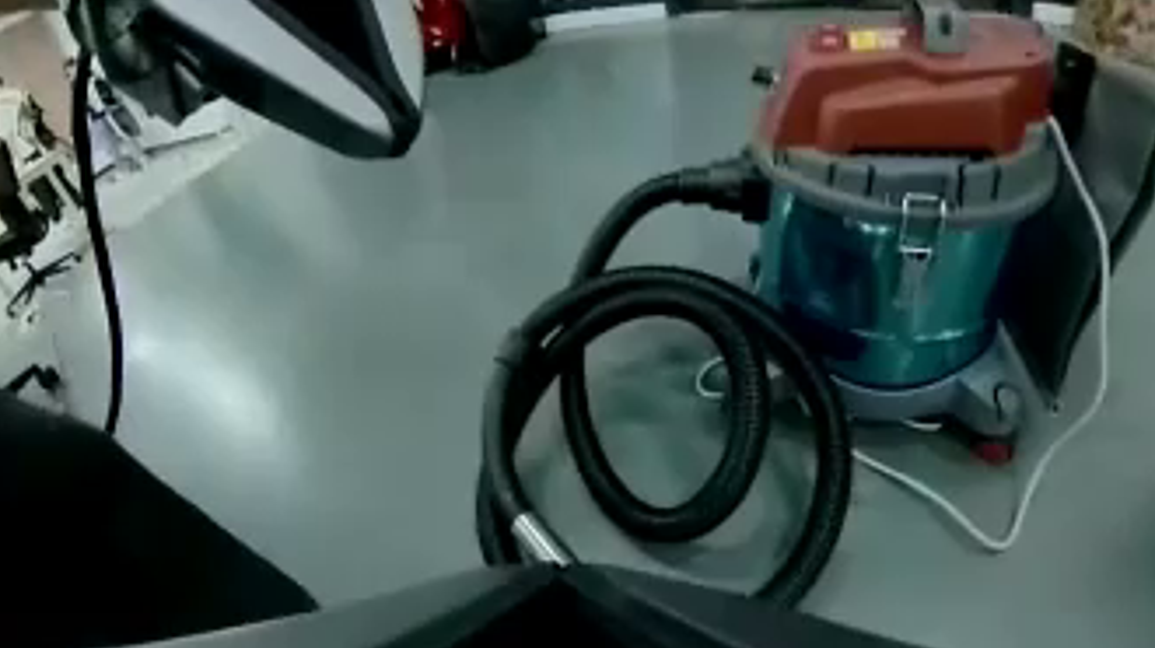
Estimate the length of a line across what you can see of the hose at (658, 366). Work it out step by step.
Real span ~ 38.6 cm
Endpoints: (505, 344), (837, 392)
Apparent span = sqrt((837 - 505)**2 + (392 - 344)**2) = 335 px
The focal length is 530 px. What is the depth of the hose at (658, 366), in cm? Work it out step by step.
Distance from the camera = focal length * real span / apparent span = 530 * 38.6 / 335 = 61.1 cm
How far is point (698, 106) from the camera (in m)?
1.544
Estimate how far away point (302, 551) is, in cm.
66.8
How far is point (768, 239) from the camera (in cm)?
60.2
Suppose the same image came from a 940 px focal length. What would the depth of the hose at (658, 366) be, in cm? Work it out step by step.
Distance from the camera = focal length * real span / apparent span = 940 * 38.6 / 335 = 108.3 cm
